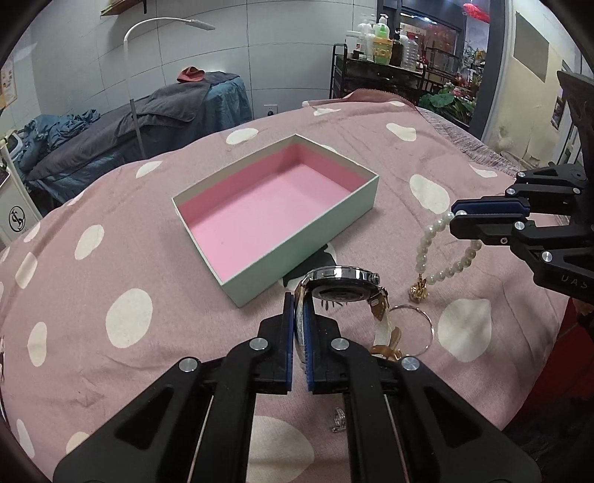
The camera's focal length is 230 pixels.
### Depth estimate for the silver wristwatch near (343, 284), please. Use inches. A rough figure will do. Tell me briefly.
Looking through the camera, the silver wristwatch near (343, 284) is about 4 inches away.

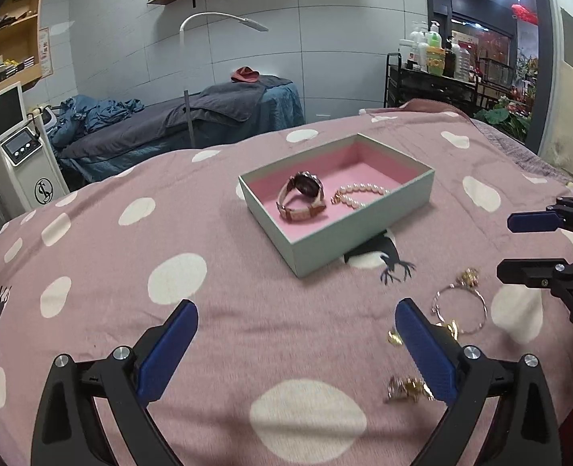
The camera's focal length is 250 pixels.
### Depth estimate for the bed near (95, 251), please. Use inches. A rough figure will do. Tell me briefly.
Looking through the camera, the bed near (95, 251) is about 11 inches away.

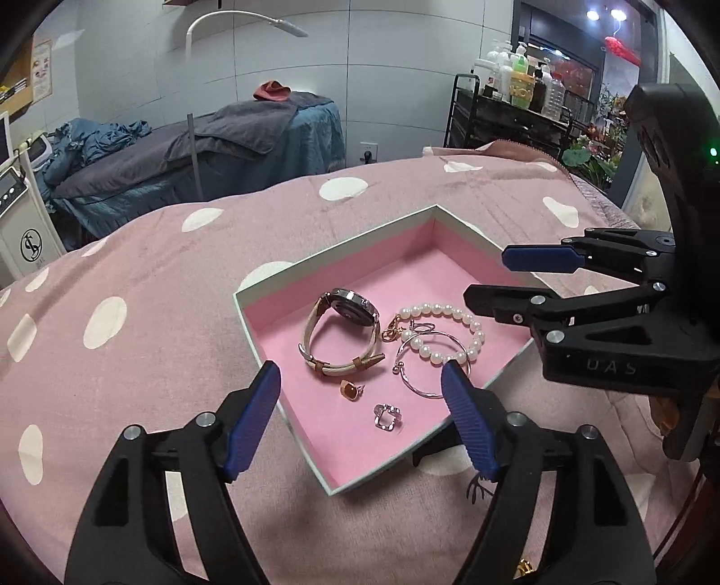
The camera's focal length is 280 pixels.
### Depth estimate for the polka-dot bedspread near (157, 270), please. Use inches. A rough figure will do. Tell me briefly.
Looking through the camera, the polka-dot bedspread near (157, 270) is about 10 inches away.

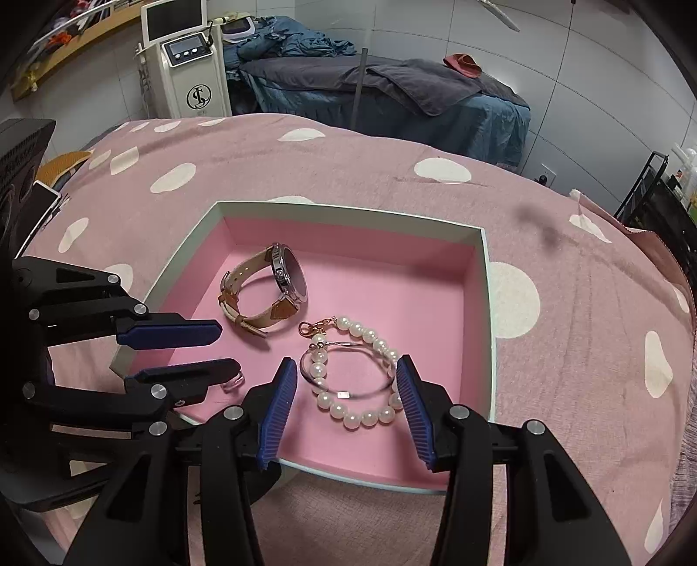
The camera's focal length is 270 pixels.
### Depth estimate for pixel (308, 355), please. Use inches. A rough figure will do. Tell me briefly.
Looking through the camera, pixel (308, 355) is about 6 inches away.

